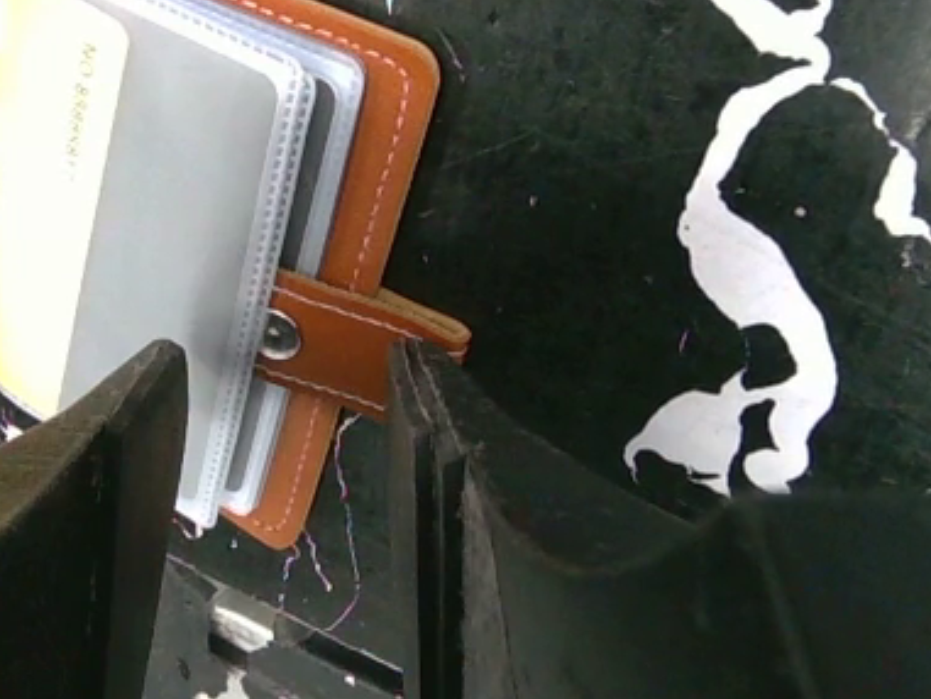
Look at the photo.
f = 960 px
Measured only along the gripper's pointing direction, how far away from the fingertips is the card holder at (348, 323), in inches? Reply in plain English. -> Along where the gripper points, the separation between its tips and the card holder at (348, 323) is 0.2 in.
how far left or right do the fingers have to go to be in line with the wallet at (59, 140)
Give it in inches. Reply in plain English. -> The sideways correction needed to align the end effector with the wallet at (59, 140) is 1.5 in left.
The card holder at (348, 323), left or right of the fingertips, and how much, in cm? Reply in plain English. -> The lateral move that lines the hand up with the card holder at (348, 323) is 1.0 cm right.
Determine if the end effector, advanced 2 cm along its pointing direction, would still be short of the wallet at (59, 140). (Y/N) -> Y
